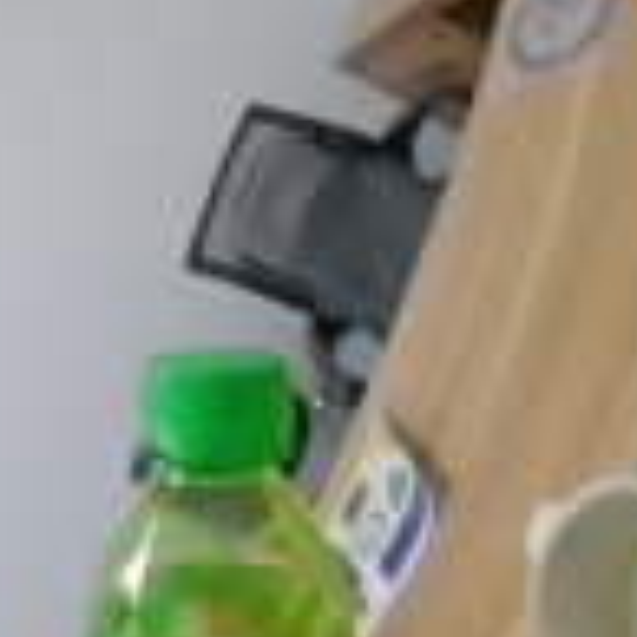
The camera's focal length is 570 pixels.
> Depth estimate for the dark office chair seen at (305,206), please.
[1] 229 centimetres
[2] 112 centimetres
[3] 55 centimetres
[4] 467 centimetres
2
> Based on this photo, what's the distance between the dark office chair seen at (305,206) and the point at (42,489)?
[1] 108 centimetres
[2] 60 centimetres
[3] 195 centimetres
1
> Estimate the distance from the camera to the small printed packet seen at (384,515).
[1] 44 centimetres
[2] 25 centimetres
1
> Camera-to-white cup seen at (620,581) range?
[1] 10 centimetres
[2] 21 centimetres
2
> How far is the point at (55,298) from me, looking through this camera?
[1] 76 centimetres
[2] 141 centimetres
2
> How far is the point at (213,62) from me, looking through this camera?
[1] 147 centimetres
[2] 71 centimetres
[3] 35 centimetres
1
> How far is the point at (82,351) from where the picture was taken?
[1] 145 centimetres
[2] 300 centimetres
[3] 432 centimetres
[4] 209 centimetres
1
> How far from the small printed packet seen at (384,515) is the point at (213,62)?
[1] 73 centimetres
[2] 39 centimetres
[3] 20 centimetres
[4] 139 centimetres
4
